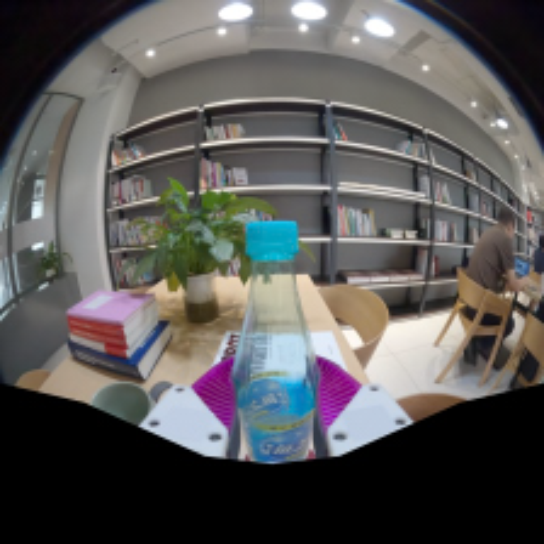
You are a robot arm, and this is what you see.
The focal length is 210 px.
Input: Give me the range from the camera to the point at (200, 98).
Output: about 1.53 m
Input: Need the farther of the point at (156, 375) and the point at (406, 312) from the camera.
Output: the point at (406, 312)
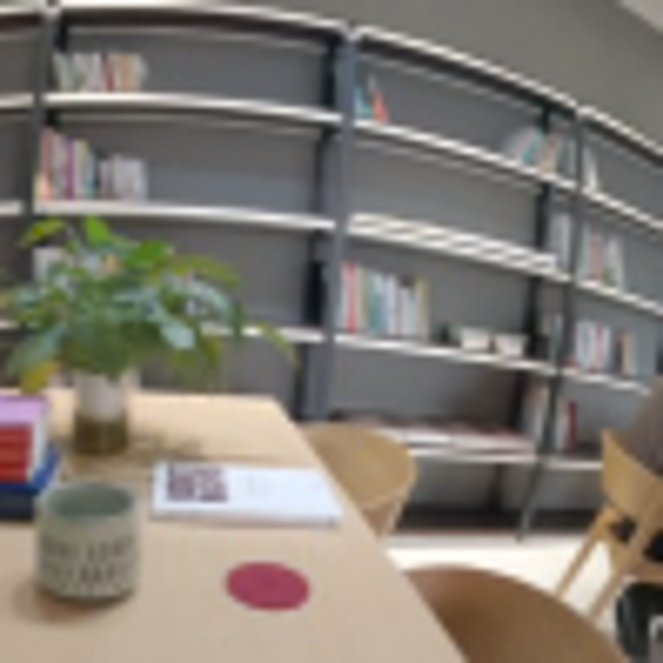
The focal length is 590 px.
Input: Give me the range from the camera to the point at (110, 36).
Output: about 2.05 m
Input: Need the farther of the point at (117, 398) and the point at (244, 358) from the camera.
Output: the point at (244, 358)
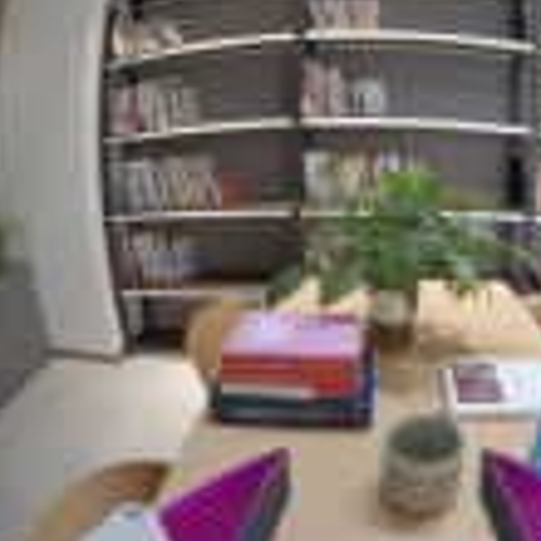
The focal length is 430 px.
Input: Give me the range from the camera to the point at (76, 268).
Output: about 2.30 m
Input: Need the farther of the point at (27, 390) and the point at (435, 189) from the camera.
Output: the point at (27, 390)
